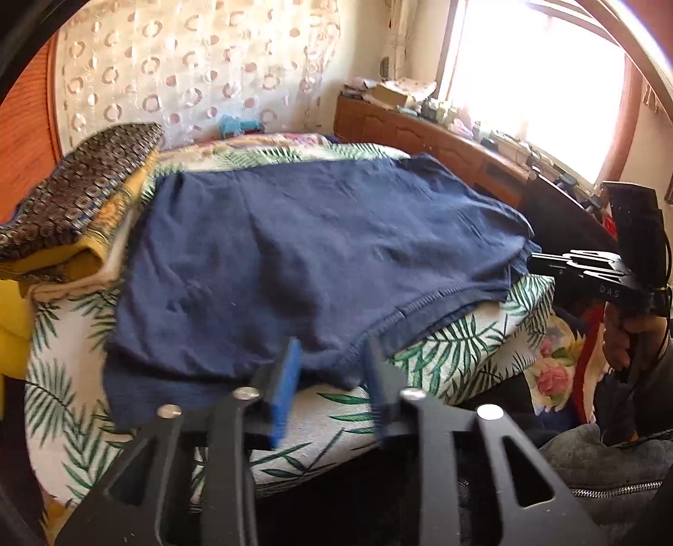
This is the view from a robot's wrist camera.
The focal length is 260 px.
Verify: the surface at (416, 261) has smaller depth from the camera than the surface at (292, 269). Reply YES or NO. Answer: NO
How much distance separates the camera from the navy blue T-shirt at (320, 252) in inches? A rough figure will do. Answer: 9in
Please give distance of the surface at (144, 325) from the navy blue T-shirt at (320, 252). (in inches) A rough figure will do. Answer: 6in
